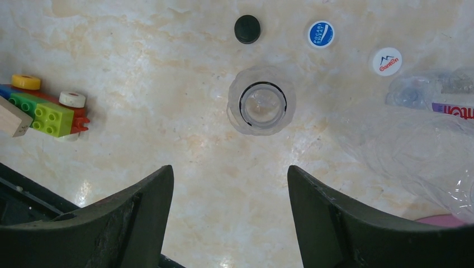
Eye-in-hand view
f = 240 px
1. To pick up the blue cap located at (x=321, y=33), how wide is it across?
0.026 meters
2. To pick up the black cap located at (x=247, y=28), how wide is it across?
0.029 meters
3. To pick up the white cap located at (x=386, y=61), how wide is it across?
0.032 meters
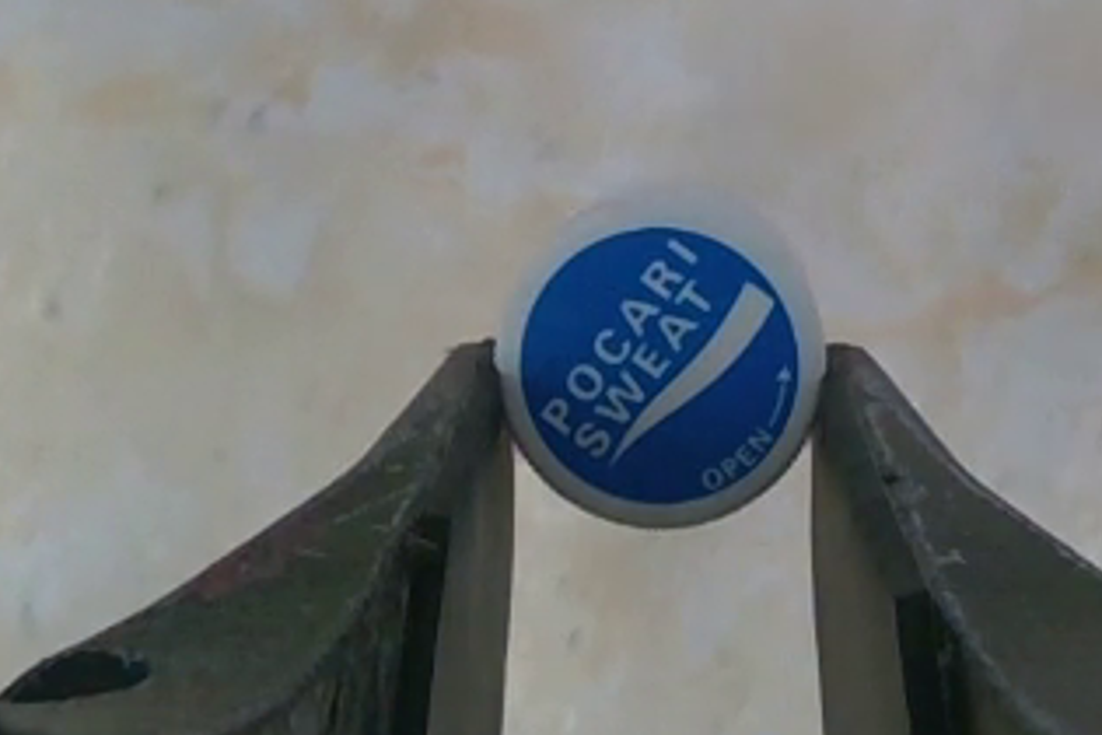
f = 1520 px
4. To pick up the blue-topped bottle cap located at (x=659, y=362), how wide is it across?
0.030 meters
